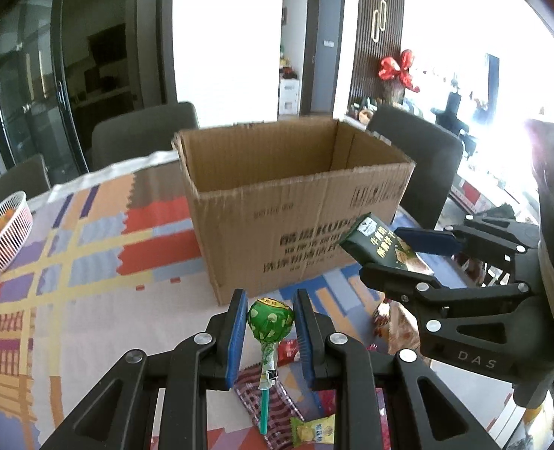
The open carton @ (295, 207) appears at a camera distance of 183 mm.
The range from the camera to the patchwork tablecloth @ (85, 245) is 295 mm.
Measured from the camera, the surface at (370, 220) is 162 mm away.
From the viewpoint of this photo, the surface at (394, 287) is 123 mm away.
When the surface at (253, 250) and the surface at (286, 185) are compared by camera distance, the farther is the surface at (253, 250).
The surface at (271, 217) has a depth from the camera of 180 mm.
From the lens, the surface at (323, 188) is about 182 mm away.
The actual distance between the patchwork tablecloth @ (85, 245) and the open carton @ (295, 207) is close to 364 mm.
